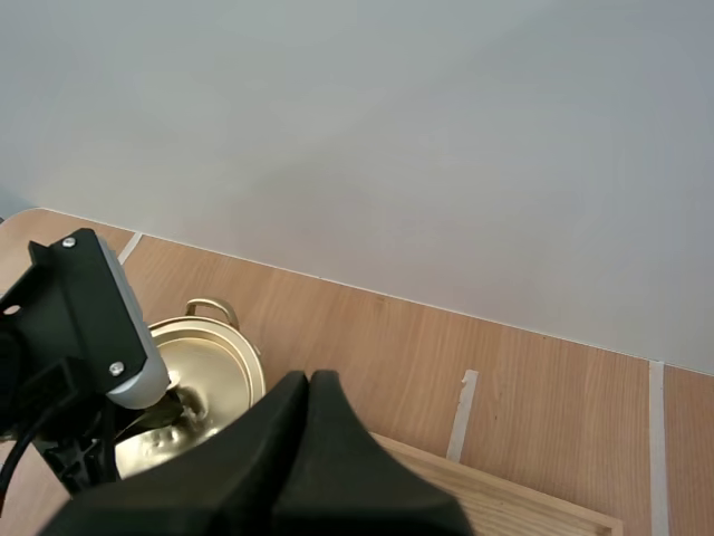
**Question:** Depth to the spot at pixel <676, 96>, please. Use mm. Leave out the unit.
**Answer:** 215

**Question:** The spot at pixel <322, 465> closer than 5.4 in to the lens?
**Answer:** yep

